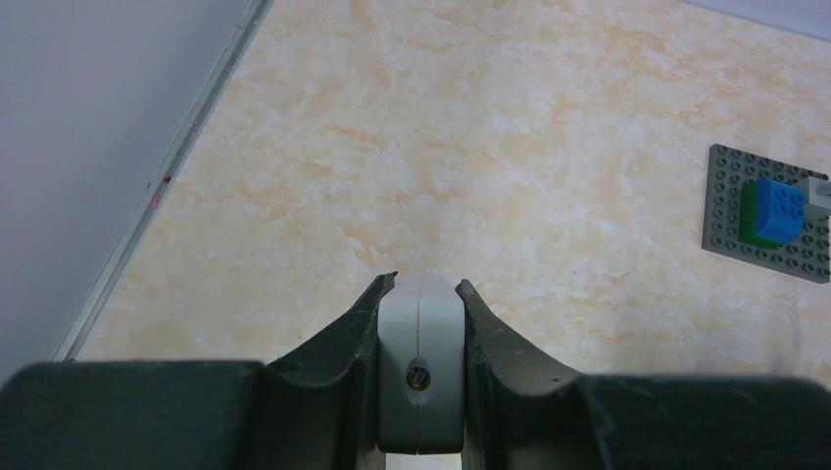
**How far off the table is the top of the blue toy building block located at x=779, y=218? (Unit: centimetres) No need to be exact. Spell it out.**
five centimetres

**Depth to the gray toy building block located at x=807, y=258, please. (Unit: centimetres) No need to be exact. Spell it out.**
forty-four centimetres

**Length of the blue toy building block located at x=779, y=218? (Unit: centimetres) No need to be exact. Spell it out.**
six centimetres

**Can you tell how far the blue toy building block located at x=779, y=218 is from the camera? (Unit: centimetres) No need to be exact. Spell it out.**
forty centimetres

